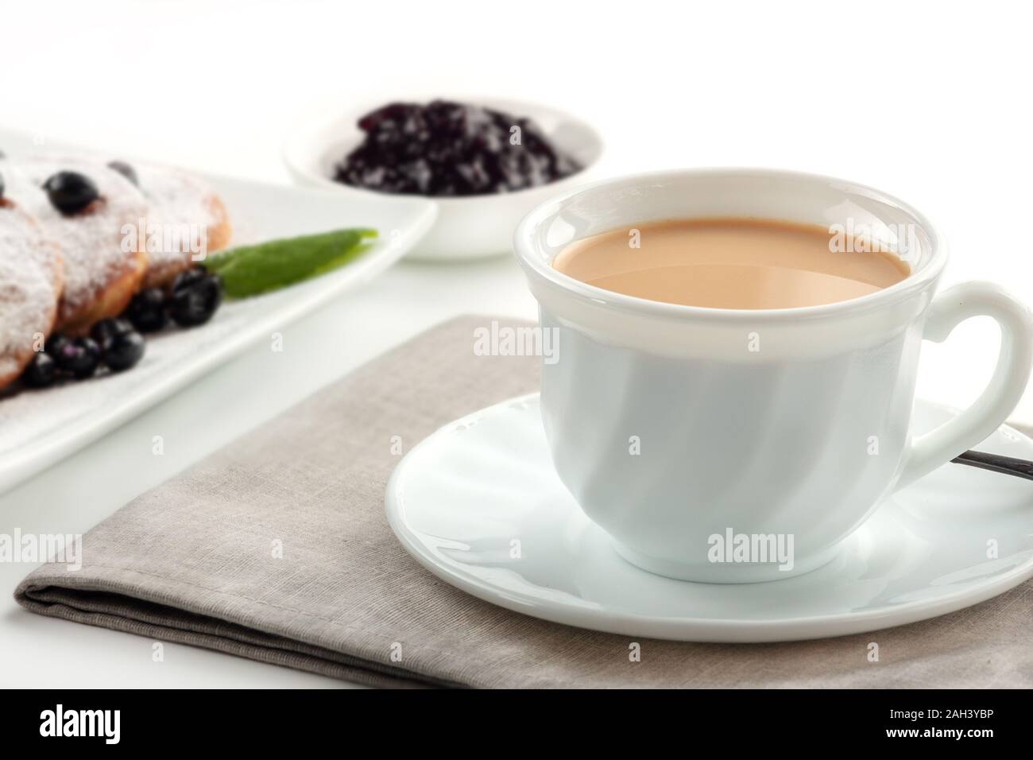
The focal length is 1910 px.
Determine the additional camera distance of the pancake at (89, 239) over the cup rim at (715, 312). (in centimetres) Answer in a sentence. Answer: The pancake at (89, 239) is 17.2 cm farther back.
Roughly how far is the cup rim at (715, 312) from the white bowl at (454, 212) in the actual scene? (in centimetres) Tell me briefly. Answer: 23.4 cm
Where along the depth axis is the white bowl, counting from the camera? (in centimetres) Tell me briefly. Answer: Estimated at 60.3 cm.
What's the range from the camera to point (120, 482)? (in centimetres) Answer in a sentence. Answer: I'd estimate 48.7 cm.
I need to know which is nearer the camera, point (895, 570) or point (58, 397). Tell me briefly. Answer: Point (895, 570).
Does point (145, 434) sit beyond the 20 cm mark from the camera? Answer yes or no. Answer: Yes
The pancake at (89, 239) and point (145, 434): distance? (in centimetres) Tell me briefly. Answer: Looks like 7.3 cm.
